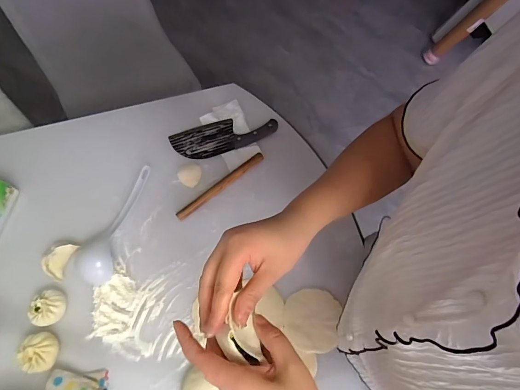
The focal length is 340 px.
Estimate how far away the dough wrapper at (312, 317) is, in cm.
65.4
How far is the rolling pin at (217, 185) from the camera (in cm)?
73.8
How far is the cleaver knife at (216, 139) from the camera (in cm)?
78.9
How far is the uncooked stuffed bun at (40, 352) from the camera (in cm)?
59.3
